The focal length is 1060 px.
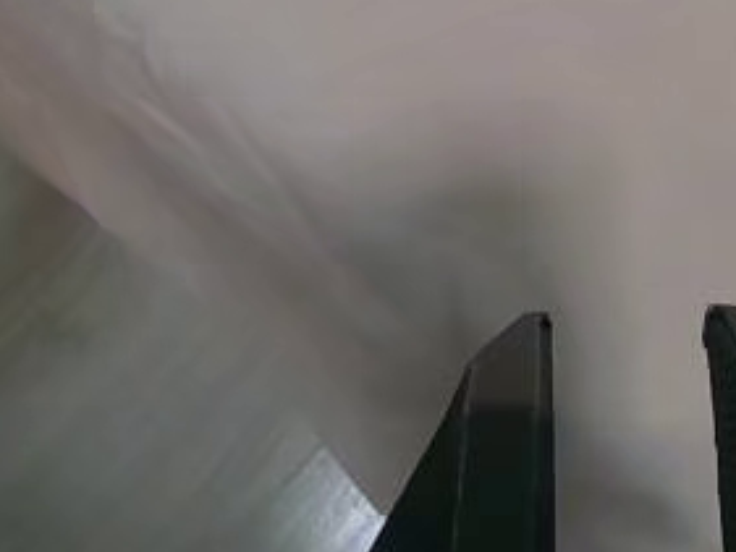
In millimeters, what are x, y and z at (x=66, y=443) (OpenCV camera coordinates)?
(-181, 102, 688)

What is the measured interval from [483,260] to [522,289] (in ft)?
0.049

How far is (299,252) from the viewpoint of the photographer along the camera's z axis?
1.087 ft

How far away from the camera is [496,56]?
0.331 m

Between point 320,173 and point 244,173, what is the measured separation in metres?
0.024

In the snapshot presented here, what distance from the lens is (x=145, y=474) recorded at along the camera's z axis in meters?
0.680

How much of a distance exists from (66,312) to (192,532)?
0.524 feet

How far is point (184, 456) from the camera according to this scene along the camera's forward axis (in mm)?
680

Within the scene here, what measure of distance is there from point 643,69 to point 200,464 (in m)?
0.439

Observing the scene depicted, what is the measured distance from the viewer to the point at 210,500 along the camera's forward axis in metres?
0.674

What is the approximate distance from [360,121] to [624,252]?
9.1 cm

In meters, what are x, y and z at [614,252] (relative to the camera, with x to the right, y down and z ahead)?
(0.075, -0.007, 0.314)

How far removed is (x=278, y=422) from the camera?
2.221 feet

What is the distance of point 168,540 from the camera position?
673 millimetres

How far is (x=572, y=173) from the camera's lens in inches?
12.62

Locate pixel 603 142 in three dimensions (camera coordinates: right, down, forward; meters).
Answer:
(0.074, -0.042, 0.321)

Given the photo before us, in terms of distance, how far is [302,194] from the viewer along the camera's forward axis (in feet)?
1.083
